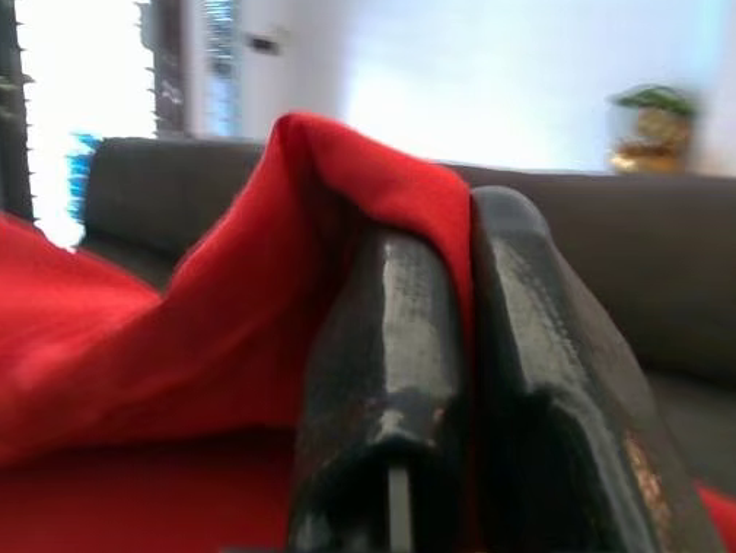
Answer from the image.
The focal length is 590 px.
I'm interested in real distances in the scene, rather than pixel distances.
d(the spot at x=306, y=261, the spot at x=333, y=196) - 1.0 centimetres
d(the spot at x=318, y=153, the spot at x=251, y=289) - 2.1 centimetres
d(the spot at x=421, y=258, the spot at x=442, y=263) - 0.3 centimetres
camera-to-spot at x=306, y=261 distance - 8.0 centimetres
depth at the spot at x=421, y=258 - 6.5 centimetres
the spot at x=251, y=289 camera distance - 8.1 centimetres
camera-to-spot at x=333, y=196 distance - 7.6 centimetres
